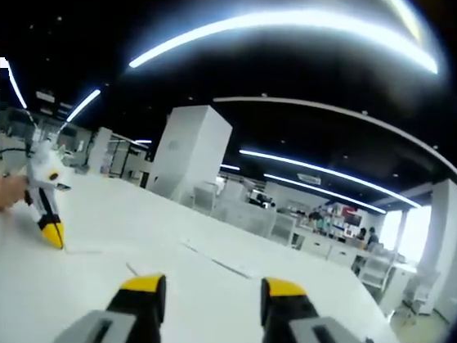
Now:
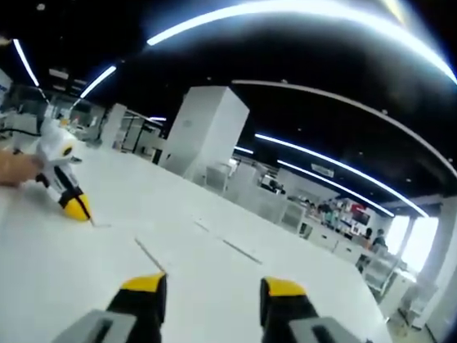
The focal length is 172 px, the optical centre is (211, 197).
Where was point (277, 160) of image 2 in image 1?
[264, 174]
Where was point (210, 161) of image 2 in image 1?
[197, 181]
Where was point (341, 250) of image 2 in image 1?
[335, 254]
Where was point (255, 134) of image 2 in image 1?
[240, 150]
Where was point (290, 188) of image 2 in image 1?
[279, 200]
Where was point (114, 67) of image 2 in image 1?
[98, 90]
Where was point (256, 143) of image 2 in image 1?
[241, 159]
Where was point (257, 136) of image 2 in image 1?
[242, 152]
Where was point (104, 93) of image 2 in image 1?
[89, 117]
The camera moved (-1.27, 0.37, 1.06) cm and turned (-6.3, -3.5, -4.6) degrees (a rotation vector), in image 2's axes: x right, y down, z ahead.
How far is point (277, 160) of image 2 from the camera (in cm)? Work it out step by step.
In image 1: (264, 174)
Lens distortion: too large to triangulate
Depth ~ 456.1 cm
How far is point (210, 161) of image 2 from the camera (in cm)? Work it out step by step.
In image 1: (197, 181)
Lens distortion: small
Corrected for the turn = (197, 181) rotated by (6.3, 3.5, 4.6) degrees = (210, 161)
Shift in x = 210 - 210 = 0 px, too small to triangulate
Depth ~ 320.5 cm
